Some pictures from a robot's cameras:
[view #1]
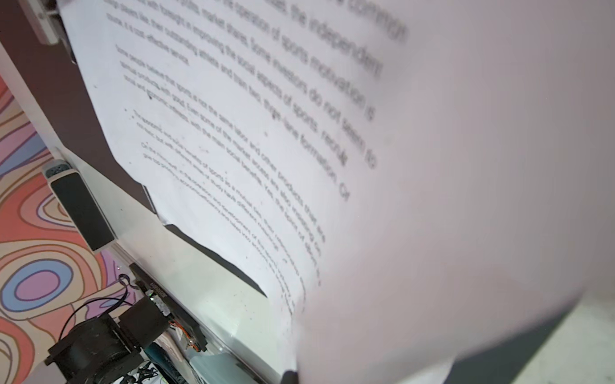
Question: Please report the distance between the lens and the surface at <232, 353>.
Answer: about 359 mm

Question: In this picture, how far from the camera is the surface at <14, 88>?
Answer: about 415 mm

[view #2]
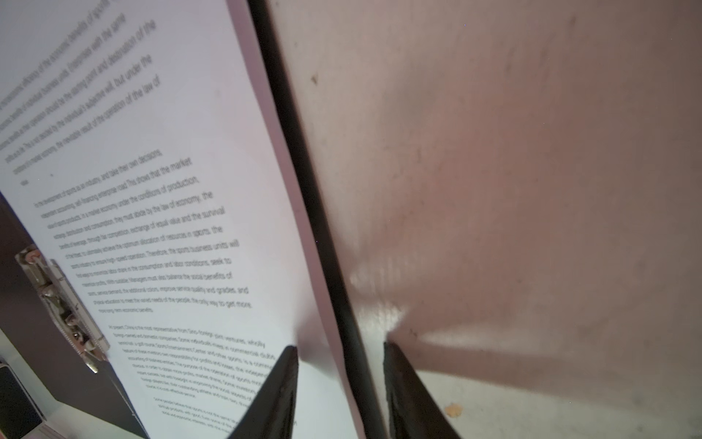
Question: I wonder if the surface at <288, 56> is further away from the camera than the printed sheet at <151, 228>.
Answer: no

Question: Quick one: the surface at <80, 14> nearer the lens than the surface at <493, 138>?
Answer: no

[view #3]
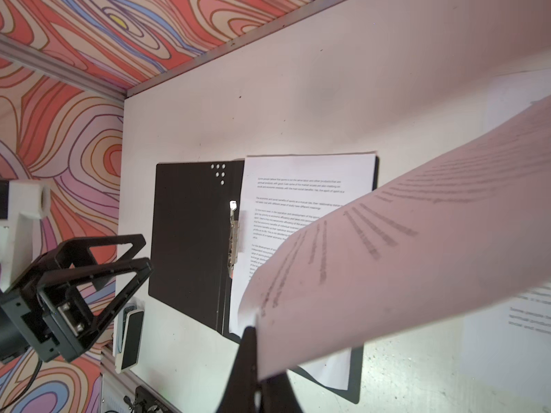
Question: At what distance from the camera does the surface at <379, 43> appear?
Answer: about 321 mm

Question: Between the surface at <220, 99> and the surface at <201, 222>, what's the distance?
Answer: about 237 mm

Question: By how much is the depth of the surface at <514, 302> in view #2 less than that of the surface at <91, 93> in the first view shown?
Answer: 110 mm

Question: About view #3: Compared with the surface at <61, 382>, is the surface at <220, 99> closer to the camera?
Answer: yes

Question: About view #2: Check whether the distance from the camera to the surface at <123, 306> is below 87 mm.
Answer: no

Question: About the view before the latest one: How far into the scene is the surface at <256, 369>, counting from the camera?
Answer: about 120 mm

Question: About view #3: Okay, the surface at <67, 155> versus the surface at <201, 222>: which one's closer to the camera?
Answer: the surface at <201, 222>

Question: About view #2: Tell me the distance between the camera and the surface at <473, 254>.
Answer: about 73 mm

